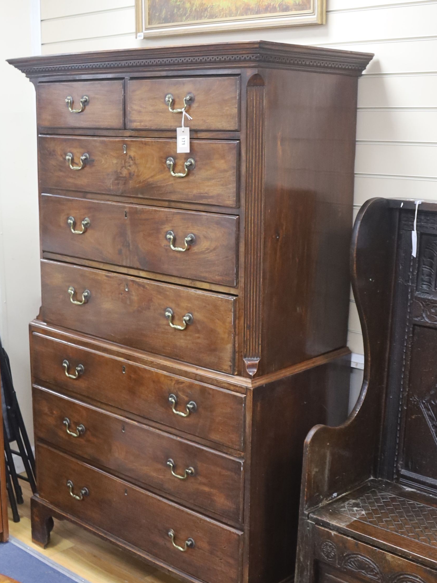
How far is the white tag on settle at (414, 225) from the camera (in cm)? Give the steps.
Endpoints: (418, 200), (412, 257)
Real size ≈ 15.9 cm
Apparent size = √((418 − 412)² + (257 − 200)²) = 57 px
Focal length ≈ 770 px
Distance = focal length × real size ÷ apparent size = 770 × 15.9 ÷ 57 = 214.8 cm
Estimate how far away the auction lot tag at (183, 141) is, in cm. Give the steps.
Endpoints: (183, 126), (183, 153)
Real size ≈ 7.1 cm
Apparent size = 153 − 126 = 27 px
Distance = focal length × real size ÷ apparent size = 770 × 7.1 ÷ 27 = 202.5 cm
